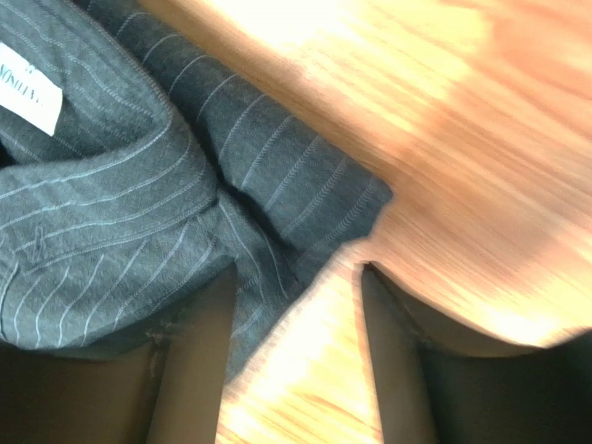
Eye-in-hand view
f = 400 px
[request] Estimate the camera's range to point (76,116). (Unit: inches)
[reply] approximately 6.6 in
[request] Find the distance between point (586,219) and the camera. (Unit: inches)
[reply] approximately 5.0 in
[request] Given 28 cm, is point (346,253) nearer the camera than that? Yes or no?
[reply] yes
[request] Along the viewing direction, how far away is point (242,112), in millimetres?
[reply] approximately 138 mm
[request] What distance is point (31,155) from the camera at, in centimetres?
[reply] approximately 18.9 cm
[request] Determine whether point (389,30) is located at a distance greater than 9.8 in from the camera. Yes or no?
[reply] no
